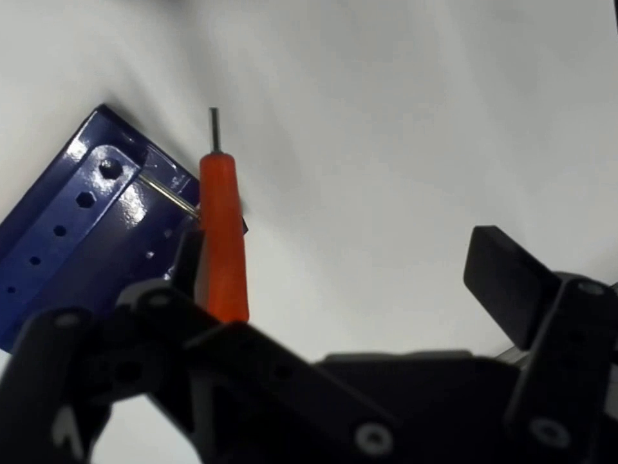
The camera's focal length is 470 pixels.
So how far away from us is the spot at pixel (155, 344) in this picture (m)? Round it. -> 0.10 m
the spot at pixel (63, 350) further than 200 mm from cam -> No
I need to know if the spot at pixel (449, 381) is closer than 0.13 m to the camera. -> Yes
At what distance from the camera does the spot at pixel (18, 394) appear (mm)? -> 79 mm
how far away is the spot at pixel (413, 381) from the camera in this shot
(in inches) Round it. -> 4 in
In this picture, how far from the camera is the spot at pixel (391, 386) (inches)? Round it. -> 3 in
